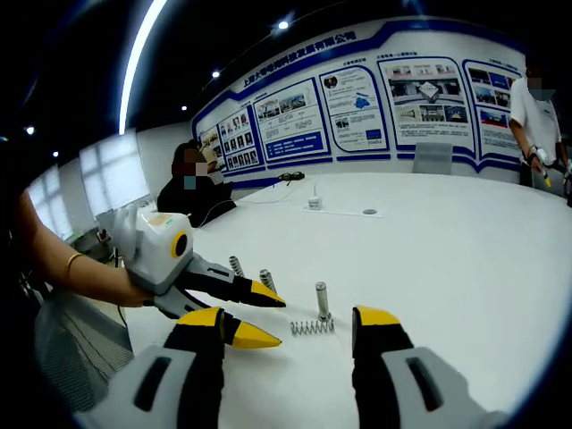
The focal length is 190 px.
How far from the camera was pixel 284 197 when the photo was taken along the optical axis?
31.42 inches

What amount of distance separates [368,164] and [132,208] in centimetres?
228.1

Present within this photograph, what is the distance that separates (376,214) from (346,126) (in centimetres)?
191.7

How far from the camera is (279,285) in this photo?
29.1 centimetres

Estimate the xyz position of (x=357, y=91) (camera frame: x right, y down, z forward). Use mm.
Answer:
(764, -1463, 1659)

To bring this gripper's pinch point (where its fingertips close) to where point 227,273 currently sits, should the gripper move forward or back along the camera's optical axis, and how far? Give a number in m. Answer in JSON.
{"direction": "forward", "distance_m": 0.087}

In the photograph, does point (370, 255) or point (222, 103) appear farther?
point (222, 103)

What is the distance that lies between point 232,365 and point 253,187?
3.522 meters

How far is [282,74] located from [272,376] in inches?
115.72

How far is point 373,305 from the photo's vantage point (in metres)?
0.210

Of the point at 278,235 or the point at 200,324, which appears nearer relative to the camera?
the point at 200,324

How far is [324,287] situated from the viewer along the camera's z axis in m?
0.190

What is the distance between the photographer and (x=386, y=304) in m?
0.203

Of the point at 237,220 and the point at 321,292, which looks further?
the point at 237,220

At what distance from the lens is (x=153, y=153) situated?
3486mm

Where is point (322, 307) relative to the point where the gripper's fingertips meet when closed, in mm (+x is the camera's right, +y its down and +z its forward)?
(34, 40, 76)

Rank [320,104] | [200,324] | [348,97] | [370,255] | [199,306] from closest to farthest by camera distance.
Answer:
[200,324] → [199,306] → [370,255] → [348,97] → [320,104]

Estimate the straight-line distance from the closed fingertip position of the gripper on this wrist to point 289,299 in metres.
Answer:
0.142

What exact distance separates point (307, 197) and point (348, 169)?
5.628ft

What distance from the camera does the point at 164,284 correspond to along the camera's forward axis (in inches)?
5.47

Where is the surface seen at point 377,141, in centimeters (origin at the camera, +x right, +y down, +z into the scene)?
(99.3, -89.4, 182.1)

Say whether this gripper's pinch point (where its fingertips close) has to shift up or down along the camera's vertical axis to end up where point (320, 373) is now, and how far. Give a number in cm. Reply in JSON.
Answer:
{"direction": "down", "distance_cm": 9.1}

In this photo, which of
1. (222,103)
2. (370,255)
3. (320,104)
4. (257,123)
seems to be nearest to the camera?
(370,255)

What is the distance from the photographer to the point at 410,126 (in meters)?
1.496

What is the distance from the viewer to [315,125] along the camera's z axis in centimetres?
220.6

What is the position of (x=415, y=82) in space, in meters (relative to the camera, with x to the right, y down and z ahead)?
(1.295, -1.427, 1.204)

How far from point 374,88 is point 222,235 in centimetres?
211.5
